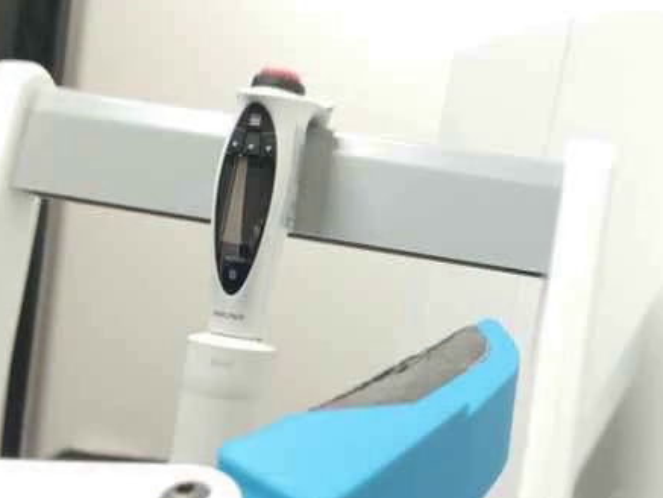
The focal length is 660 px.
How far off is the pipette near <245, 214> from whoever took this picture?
approx. 0.277 meters
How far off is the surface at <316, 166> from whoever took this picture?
approx. 0.297 meters
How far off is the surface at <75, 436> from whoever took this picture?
approx. 1.226 meters
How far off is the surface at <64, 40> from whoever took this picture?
approx. 1.200 meters
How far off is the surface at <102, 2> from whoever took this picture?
approx. 1.188 meters
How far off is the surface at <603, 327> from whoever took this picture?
approx. 0.349 meters
